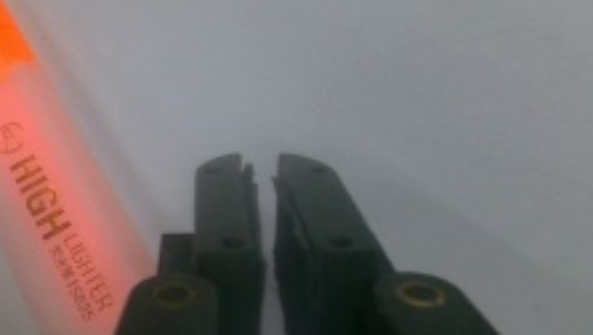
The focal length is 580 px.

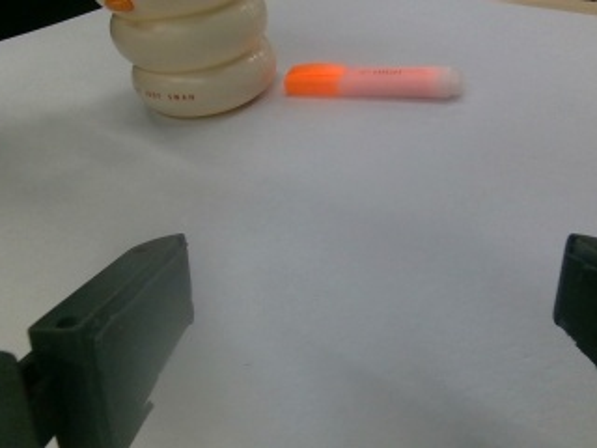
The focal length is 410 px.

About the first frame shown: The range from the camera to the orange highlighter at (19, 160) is 11.2 centimetres.
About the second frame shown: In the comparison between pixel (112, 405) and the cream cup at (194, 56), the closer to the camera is pixel (112, 405).
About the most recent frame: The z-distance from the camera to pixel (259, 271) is 17.8 centimetres.
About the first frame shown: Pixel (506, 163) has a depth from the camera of 13.2 centimetres.
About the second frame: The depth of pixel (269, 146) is 24.8 centimetres.
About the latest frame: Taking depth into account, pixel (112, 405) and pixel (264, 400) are 8.0 centimetres apart.
